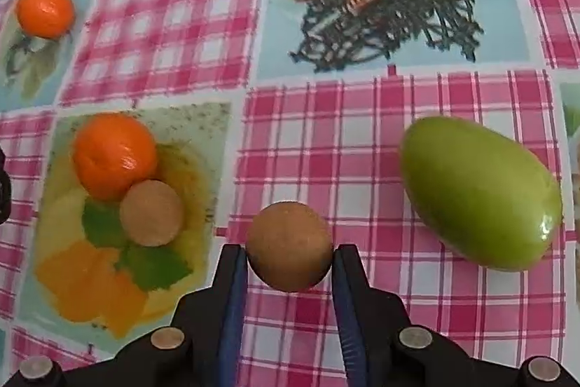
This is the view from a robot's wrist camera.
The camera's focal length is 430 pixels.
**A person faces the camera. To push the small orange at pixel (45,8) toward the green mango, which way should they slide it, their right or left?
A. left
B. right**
A

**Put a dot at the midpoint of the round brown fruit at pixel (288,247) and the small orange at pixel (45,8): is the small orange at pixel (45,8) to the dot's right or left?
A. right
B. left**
B

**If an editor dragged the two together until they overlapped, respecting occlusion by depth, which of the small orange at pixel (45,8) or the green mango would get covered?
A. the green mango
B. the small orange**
B

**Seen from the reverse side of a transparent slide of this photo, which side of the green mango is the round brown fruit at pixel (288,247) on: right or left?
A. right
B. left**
A

